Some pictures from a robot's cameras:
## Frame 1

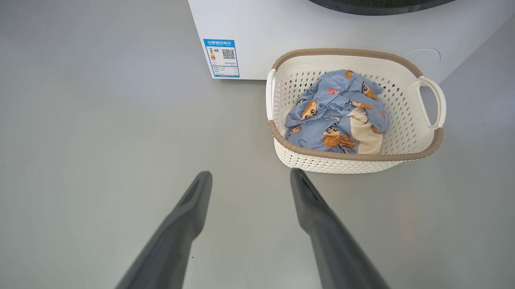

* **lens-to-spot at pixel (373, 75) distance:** 38.8 cm
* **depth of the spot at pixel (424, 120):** 31.9 cm
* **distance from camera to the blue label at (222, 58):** 42.7 cm
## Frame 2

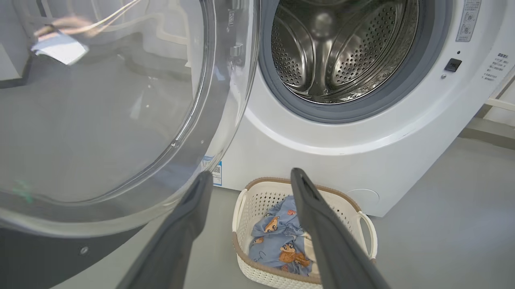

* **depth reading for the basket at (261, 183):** 47.6 cm
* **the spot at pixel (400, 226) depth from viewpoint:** 56.2 cm
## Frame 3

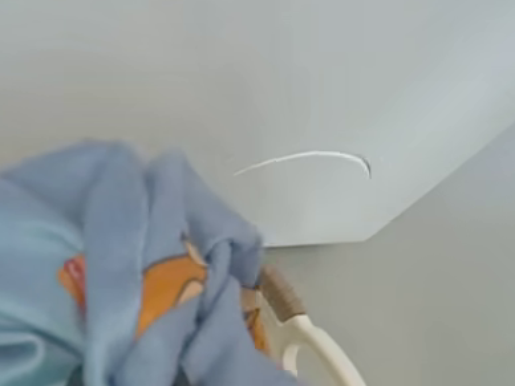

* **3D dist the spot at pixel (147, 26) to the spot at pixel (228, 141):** 7.7 cm
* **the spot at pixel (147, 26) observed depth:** 20.3 cm
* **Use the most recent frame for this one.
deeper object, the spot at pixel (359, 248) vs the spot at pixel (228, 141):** the spot at pixel (359, 248)
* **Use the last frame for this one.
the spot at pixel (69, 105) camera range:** 21.9 cm
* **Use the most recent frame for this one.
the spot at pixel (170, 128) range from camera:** 25.0 cm
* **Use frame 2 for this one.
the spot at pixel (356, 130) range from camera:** 42.0 cm
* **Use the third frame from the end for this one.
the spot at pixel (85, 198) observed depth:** 38.8 cm
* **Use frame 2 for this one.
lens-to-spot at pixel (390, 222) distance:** 56.8 cm
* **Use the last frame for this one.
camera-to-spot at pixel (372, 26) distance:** 23.8 cm
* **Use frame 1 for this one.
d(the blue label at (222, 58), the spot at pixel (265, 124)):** 17.1 cm
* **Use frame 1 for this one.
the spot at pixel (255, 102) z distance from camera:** 47.5 cm
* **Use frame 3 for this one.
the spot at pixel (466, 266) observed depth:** 51.8 cm
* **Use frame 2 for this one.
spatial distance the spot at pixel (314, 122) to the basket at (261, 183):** 18.8 cm
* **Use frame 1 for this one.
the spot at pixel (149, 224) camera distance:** 36.6 cm
